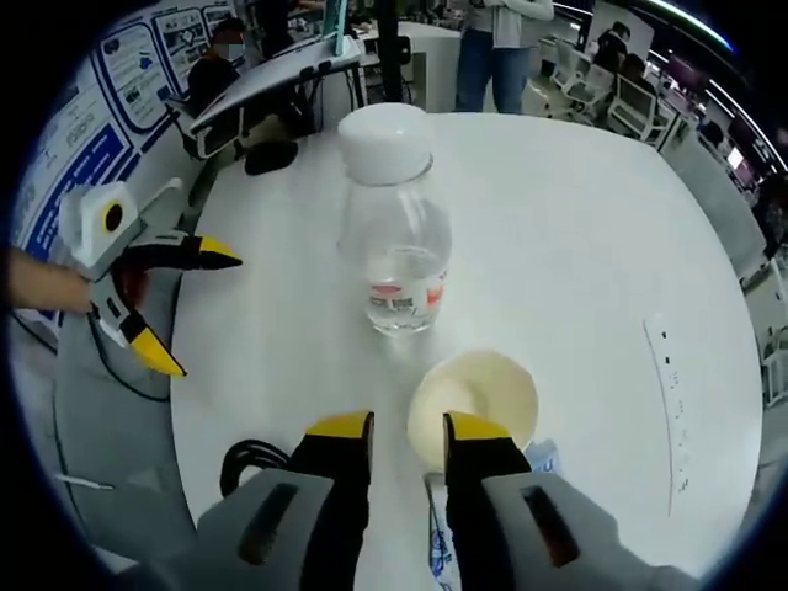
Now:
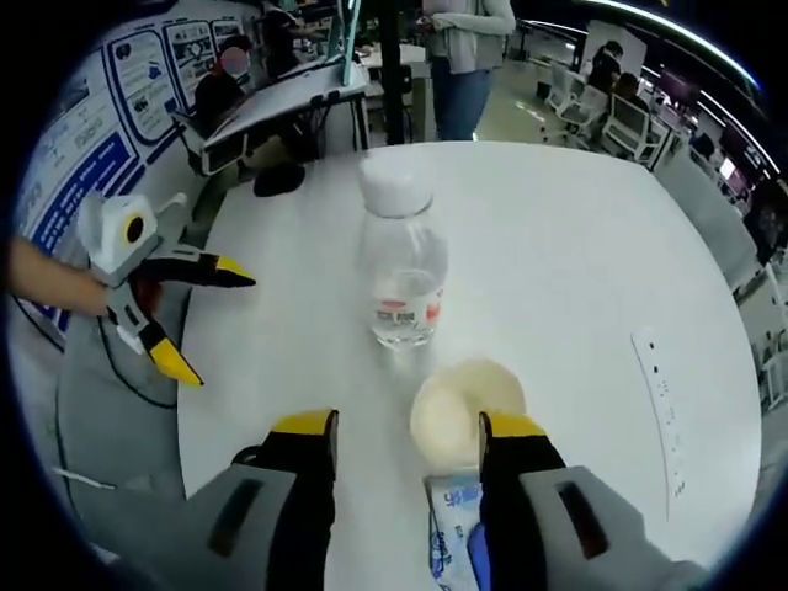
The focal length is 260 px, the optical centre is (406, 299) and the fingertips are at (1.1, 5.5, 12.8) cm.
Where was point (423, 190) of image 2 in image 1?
[420, 152]
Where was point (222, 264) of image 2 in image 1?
[206, 245]
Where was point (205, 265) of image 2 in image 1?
[188, 248]
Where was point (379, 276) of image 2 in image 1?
[372, 254]
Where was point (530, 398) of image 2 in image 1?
[538, 390]
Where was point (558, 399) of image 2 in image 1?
[568, 392]
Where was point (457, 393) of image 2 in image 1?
[462, 385]
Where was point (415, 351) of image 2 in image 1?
[416, 337]
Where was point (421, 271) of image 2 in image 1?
[420, 249]
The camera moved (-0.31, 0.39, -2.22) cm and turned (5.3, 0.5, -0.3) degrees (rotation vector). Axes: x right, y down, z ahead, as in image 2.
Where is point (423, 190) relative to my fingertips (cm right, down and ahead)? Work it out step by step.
Match in image 1: (420, 152)
Lens distortion: too large to triangulate
Depth by eye: about 10.3 cm
Right of the camera: about 0.7 cm
Down from the camera: about -4.6 cm
Offset = (right, down, depth) - fingertips = (0.7, -4.6, 10.3) - (1.1, 5.5, 12.8) = (-0.4, -10.1, -2.5) cm
Is that point where the fingertips would close? no
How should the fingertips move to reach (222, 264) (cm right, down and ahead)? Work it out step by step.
Match in image 1: (206, 245)
Lens distortion: too large to triangulate
Depth by eye: about 21.5 cm
Right of the camera: about -18.8 cm
Down from the camera: about -3.6 cm
Offset = (right, down, depth) - fingertips = (-18.8, -3.6, 21.5) - (1.1, 5.5, 12.8) = (-19.9, -9.1, 8.7) cm
Is that point where the fingertips would close? no
